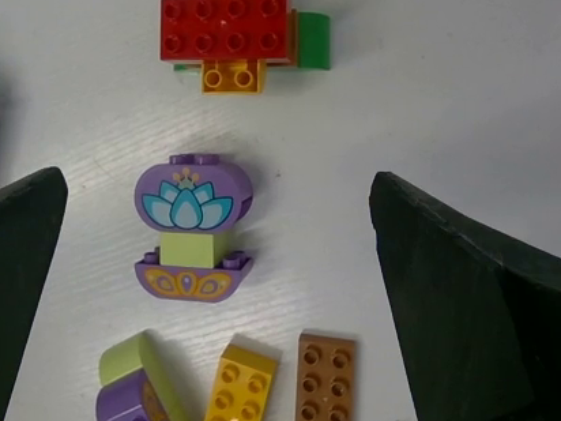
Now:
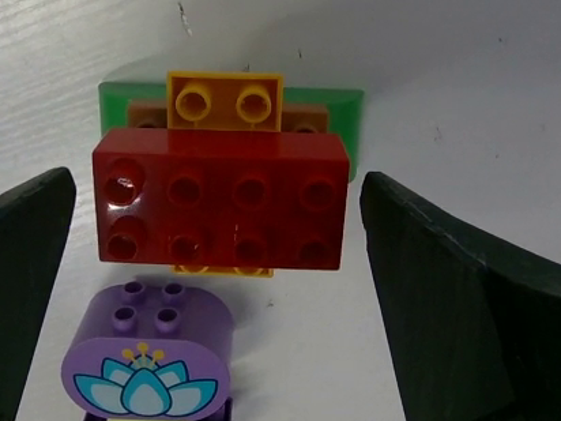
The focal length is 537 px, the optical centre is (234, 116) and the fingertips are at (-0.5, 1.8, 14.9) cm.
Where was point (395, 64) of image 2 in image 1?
out of view
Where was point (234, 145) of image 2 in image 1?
out of view
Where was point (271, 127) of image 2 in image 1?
out of view
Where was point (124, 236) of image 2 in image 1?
[173, 37]
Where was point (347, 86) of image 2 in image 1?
[318, 12]
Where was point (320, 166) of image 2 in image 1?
out of view
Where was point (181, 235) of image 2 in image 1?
[200, 34]
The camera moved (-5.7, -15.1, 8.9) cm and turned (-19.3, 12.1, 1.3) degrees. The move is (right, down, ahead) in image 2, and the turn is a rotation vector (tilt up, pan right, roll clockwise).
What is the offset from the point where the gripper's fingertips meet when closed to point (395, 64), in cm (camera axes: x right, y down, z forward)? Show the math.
In image 1: out of view, so can't triangulate
Depth ≈ 18.9 cm
Right of the camera = (x - centre x) · depth / focal length = (395 - 234) · 18.9 / 537 = 5.7 cm
Down from the camera = (y - centre y) · depth / focal length = (64 - 116) · 18.9 / 537 = -1.8 cm
From the fingertips = (right, down, depth) - fingertips = (5.7, -1.8, 18.9) - (-0.5, 1.8, 14.9) = (6.2, -3.6, 4.0) cm
Between the fingers? no
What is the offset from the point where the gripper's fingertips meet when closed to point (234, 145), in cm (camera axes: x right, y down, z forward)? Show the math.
In image 1: out of view, so can't triangulate
Depth ≈ 13.8 cm
Right of the camera = (x - centre x) · depth / focal length = (234 - 234) · 13.8 / 537 = 0.0 cm
Down from the camera = (y - centre y) · depth / focal length = (145 - 116) · 13.8 / 537 = 0.7 cm
From the fingertips = (right, down, depth) - fingertips = (0.0, 0.7, 13.8) - (-0.5, 1.8, 14.9) = (0.5, -1.1, -1.1) cm
Between the fingers? maybe
